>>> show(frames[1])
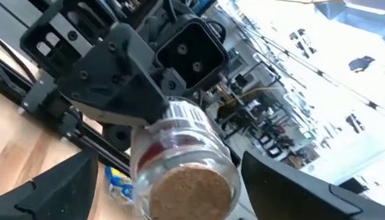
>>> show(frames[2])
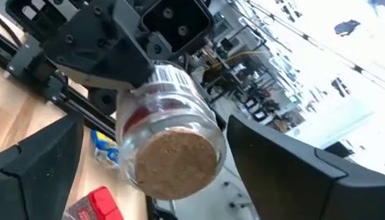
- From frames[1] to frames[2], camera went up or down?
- down
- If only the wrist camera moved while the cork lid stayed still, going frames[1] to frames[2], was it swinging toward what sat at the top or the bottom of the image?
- the bottom
